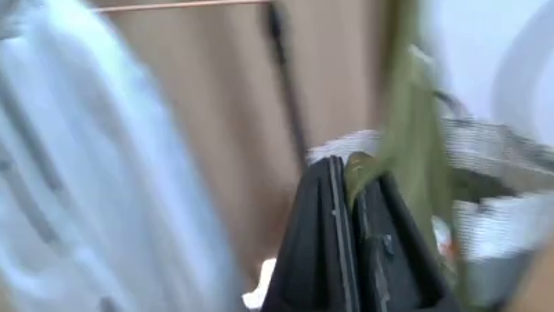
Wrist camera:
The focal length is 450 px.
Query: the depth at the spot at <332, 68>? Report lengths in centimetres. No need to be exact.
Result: The spot at <332, 68> sits about 114 centimetres away.
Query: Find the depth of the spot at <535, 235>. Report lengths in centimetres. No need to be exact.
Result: 76 centimetres.
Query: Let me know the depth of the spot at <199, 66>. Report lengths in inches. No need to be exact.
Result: It's about 34 inches away.
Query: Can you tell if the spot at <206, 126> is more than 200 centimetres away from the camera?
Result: no
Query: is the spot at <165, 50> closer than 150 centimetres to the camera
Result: yes
